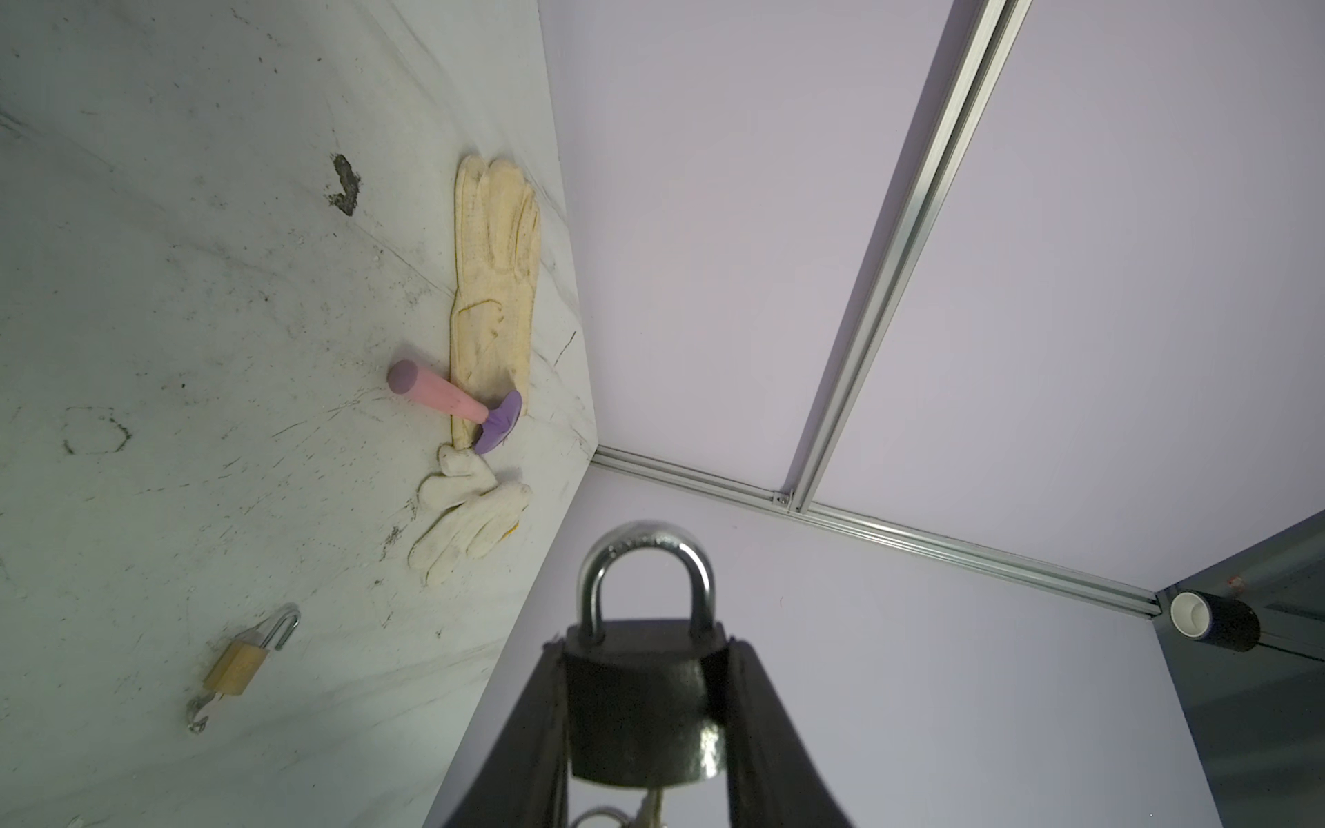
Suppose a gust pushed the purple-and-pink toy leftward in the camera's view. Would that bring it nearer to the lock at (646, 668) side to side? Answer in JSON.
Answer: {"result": "no"}
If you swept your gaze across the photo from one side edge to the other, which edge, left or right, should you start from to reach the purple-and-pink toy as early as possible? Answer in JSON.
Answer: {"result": "left"}
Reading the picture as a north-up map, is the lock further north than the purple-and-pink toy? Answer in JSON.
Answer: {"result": "no"}
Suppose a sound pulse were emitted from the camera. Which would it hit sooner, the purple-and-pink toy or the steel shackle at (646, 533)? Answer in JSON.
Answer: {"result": "the steel shackle"}
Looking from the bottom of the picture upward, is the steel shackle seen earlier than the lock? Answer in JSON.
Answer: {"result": "no"}
